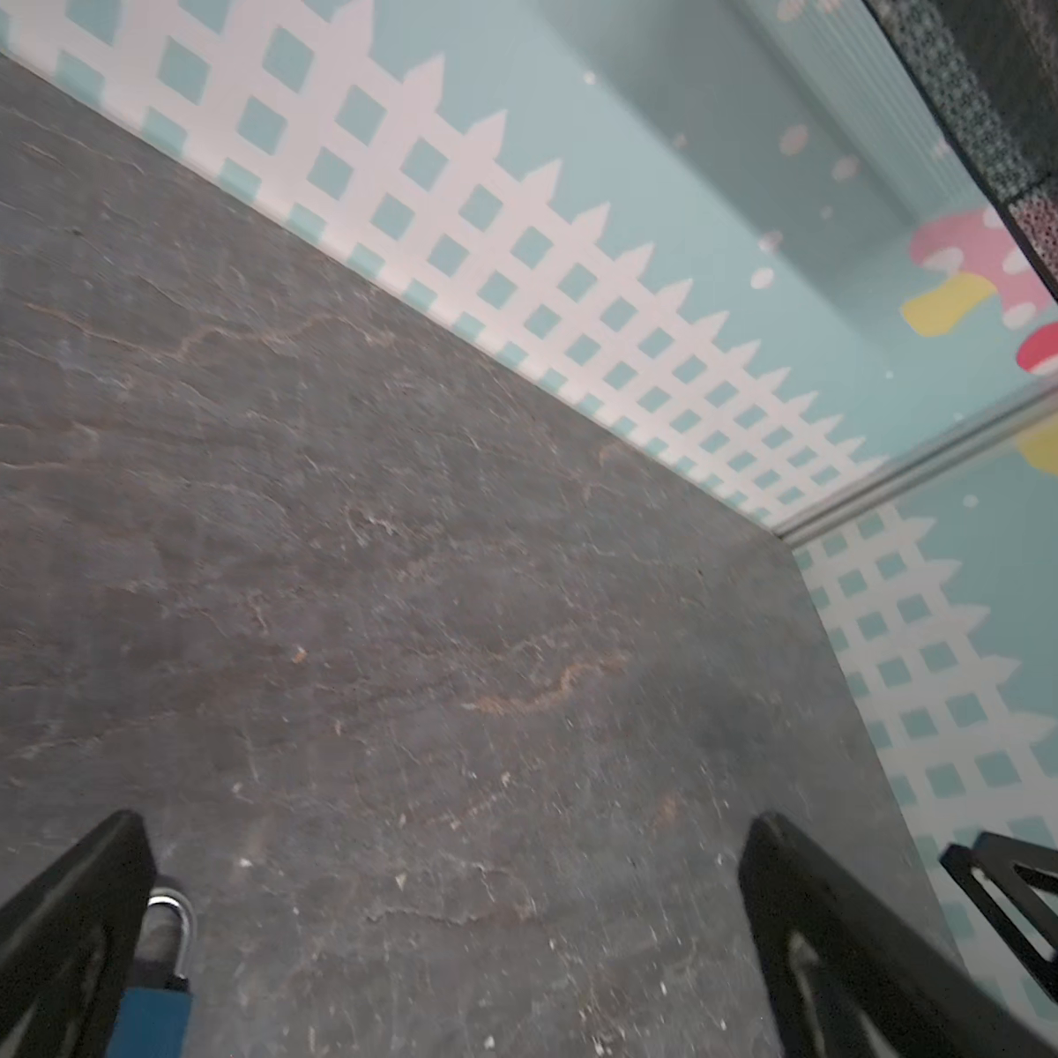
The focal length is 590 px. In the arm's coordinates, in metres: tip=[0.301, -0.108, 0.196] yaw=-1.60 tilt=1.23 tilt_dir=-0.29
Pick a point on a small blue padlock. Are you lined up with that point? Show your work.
Small blue padlock: pixel (152, 1019)
Going straight down, the gripper lands at: (127, 953)
Gap right in the picture ≈ 0.011 m
Gap up in the picture ≈ -0.018 m
Picture right, in the arm's axes = (cos(yaw), sin(yaw)) = (cos(-1.60), sin(-1.60)) = (-0.029, -1.000)
Picture up, in the arm's axes = (-sin(yaw), cos(yaw)) = (1.000, -0.029)
Move = gap right × picture right + gap up × picture up = 0.011 × (-0.029, -1.000) + (-0.018) × (1.000, -0.029) = (-0.018, -0.010) m
New position = tip + move = (0.301, -0.108) + (-0.018, -0.010) = (0.283, -0.118) m
Distance to move = √((-0.018)² + (-0.010)²) = 0.021 m
Lined up (within 0.02 m)? 0.021 ≥ 0.02, so no
